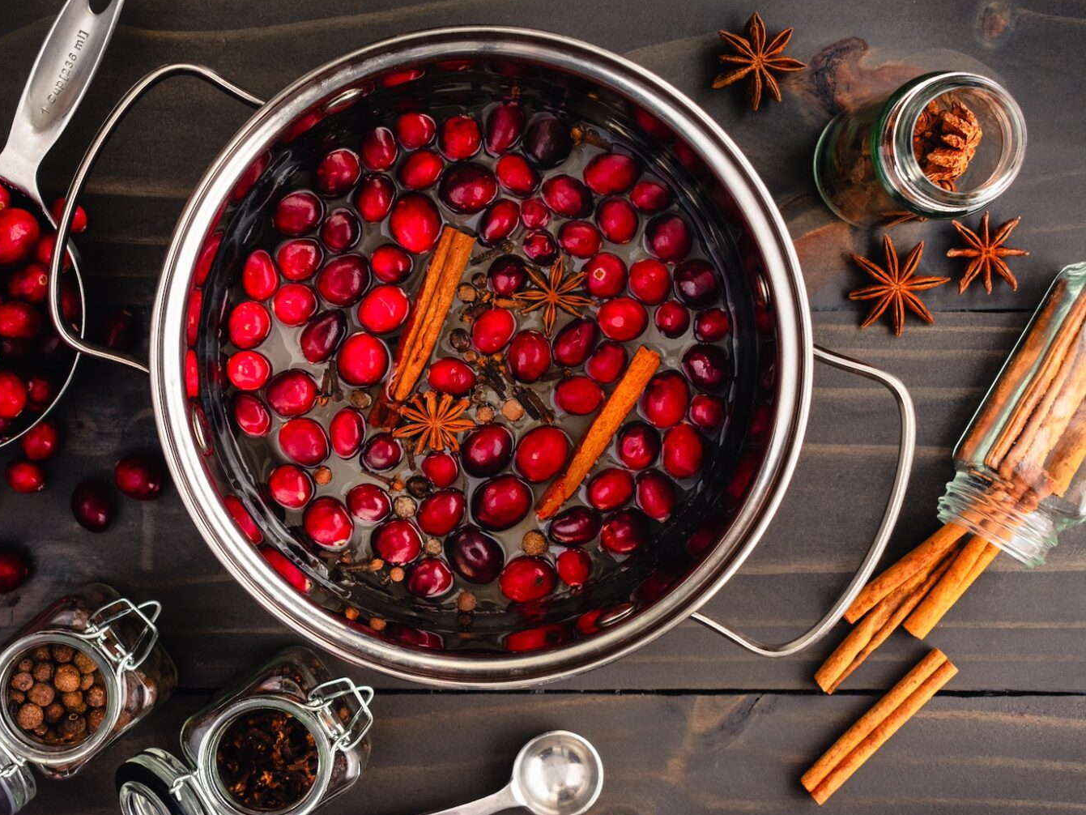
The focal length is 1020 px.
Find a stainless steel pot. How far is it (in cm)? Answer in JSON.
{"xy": [615, 110], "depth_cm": 34.6}
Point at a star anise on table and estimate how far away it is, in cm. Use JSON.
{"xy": [896, 286], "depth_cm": 38.3}
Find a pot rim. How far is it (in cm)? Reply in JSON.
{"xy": [190, 441], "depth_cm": 32.7}
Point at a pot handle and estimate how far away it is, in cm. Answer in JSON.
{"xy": [880, 531], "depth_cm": 32.1}
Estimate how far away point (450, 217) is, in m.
0.38
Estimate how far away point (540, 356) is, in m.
0.37
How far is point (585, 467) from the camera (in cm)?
37.3
